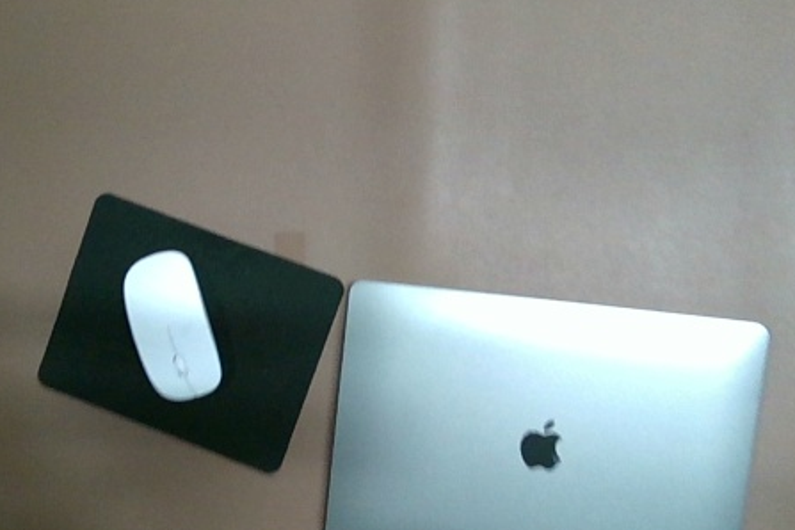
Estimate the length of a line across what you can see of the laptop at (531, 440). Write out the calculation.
Actual size ≈ 30.2 cm
Edge pixels: (337, 419), (748, 464)
Size in the image = √((748 - 337)² + (464 - 419)²) = 413 px
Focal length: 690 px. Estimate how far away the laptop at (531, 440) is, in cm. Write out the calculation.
Depth = focal length · actual size / size in the image = 690 · 30.2 / 413 = 50.5 cm
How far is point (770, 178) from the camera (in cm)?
48.9
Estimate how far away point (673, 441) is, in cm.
50.1
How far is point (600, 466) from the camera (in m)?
0.507
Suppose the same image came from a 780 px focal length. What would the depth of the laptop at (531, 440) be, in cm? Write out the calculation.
Depth = focal length · actual size / size in the image = 780 · 30.2 / 413 = 57.0 cm
